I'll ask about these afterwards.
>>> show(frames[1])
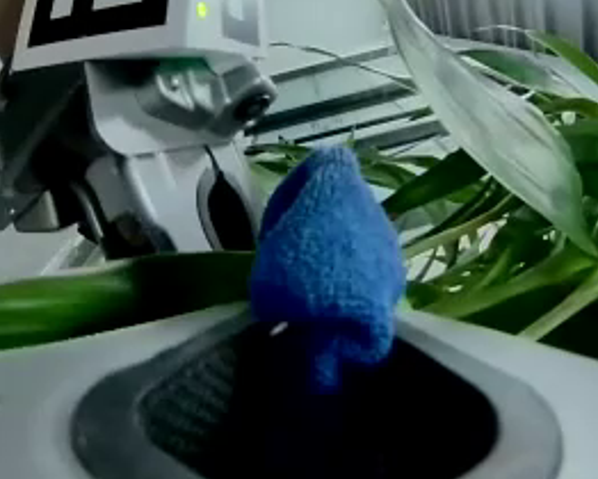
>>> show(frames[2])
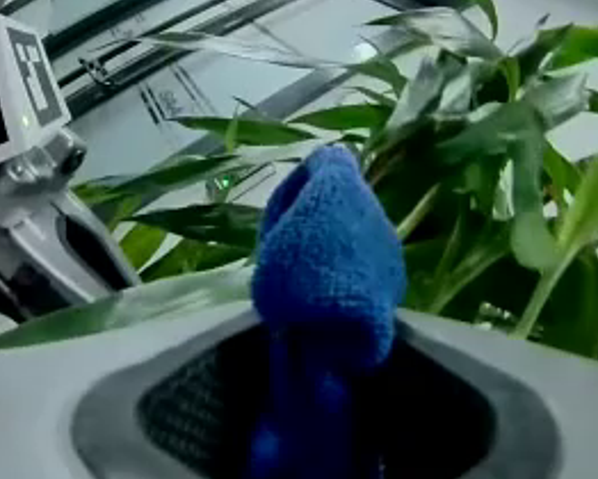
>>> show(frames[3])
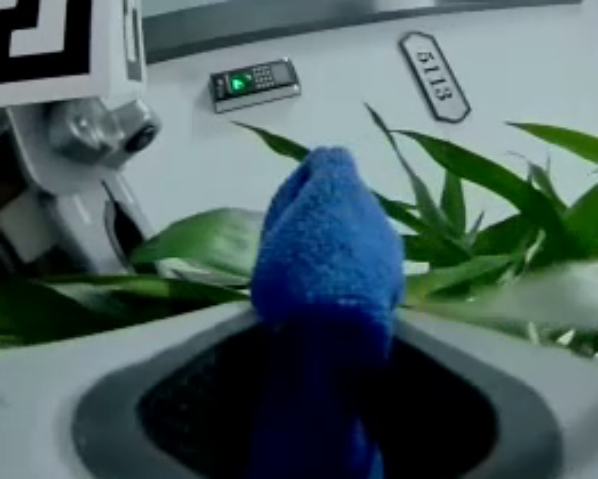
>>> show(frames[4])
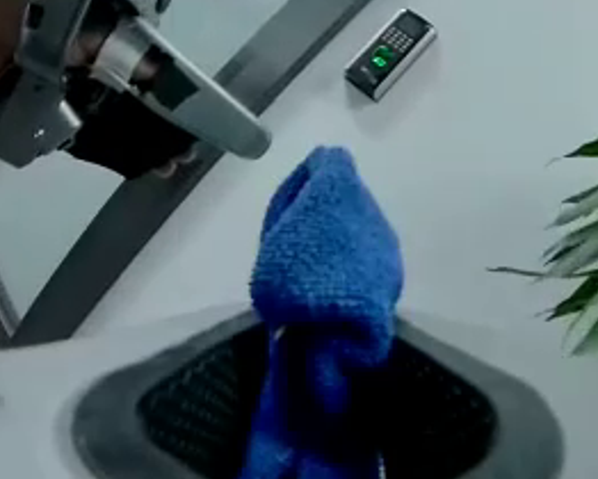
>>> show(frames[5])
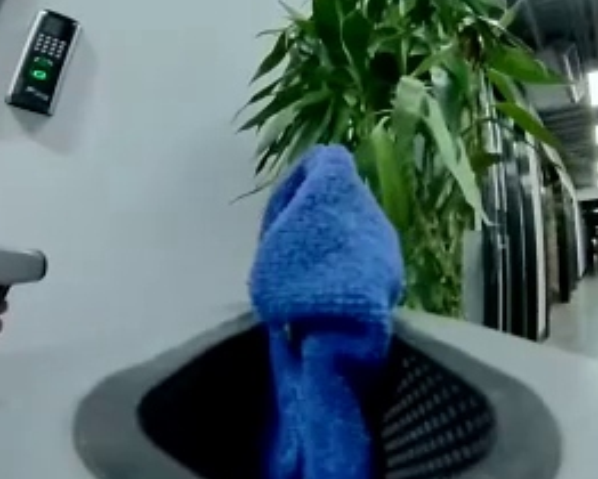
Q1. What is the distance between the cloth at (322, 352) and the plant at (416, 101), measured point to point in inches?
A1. 14.4 inches.

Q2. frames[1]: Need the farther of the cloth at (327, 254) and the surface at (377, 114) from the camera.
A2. The surface at (377, 114).

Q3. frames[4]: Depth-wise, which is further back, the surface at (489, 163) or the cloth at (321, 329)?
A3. The surface at (489, 163).

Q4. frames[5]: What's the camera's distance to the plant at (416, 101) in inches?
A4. 14.6 inches.

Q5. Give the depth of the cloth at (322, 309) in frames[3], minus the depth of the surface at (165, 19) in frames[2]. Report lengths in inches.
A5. -62.7 inches.

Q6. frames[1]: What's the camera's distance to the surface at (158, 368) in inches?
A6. 2.9 inches.

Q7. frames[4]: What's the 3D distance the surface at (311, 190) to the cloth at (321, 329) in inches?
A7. 1.5 inches.

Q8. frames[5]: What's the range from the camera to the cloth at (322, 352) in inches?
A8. 3.4 inches.

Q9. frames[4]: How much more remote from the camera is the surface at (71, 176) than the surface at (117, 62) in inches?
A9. 26.8 inches.

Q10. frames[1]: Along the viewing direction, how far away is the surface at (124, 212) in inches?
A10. 4.3 inches.

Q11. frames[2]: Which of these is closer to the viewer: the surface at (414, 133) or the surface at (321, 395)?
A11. The surface at (321, 395).

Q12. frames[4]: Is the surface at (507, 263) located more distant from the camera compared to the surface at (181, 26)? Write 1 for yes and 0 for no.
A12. 0

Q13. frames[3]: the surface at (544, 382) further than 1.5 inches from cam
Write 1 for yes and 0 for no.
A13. 1

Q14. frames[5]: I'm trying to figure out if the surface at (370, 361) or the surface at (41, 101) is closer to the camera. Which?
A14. The surface at (370, 361).

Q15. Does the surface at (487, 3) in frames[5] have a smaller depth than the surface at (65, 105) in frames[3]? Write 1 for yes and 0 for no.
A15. 0

